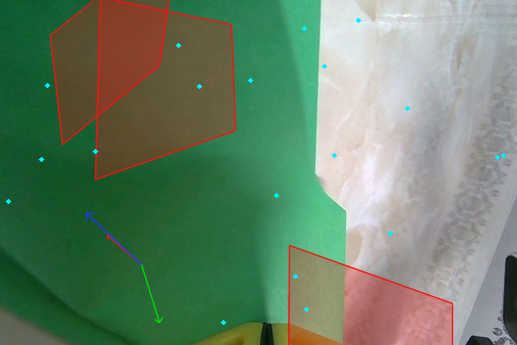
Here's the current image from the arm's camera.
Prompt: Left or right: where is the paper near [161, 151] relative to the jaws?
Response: left

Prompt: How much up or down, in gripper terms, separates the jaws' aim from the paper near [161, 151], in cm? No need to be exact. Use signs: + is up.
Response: 5

